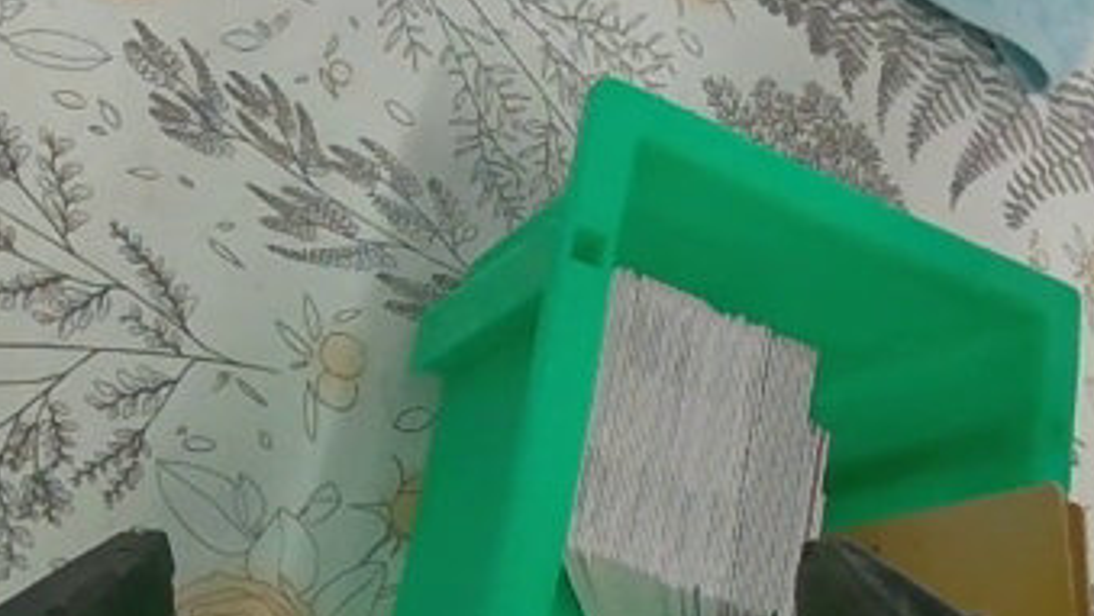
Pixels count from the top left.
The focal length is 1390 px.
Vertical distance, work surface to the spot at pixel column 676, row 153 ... 7.9 cm.
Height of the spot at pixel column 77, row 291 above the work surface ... 0.0 cm.
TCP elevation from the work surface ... 14.5 cm.
